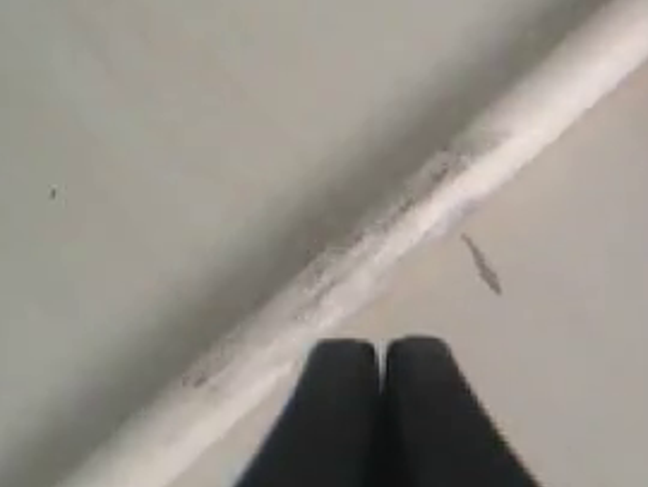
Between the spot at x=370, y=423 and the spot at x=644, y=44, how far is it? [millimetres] ~144 millimetres
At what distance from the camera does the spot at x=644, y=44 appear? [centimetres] ~22.1 centimetres
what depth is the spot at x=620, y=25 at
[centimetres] ~22.3 centimetres
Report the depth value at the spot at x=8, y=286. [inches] ~9.7 inches
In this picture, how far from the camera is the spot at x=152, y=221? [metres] ~0.241 metres
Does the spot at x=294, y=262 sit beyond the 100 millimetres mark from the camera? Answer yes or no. yes
